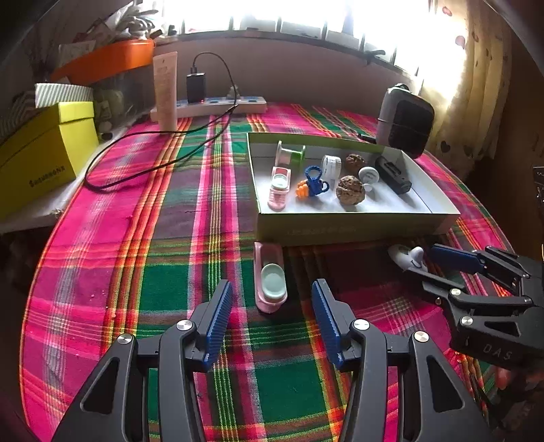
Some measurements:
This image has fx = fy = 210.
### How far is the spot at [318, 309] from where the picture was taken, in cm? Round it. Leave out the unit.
10

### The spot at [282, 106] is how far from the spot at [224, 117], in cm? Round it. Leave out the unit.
18

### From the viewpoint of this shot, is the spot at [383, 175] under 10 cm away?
no

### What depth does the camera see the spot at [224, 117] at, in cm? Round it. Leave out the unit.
37

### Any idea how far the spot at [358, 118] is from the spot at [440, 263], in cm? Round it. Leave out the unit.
51

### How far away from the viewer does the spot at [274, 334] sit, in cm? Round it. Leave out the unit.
12

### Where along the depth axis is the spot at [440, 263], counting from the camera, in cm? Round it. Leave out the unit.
15

